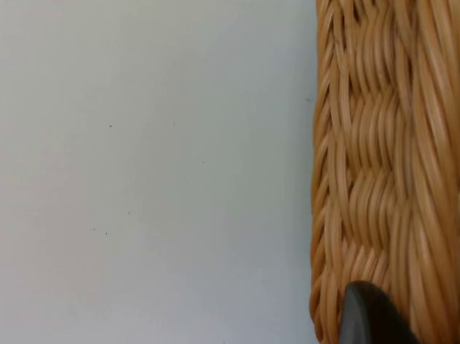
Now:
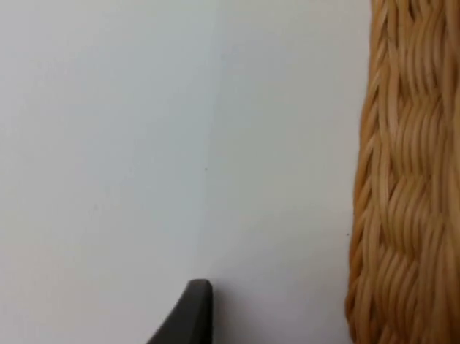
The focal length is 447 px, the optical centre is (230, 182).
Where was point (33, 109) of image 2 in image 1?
out of view
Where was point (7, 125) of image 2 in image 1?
out of view
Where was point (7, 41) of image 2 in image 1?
out of view
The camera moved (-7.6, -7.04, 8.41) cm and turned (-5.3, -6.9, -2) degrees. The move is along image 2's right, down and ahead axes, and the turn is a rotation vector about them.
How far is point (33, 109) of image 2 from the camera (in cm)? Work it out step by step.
Match in image 1: out of view, so can't triangulate
Estimated depth ≈ 13.2 cm
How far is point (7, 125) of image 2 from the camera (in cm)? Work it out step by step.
Match in image 1: out of view, so can't triangulate
Estimated depth ≈ 12.9 cm
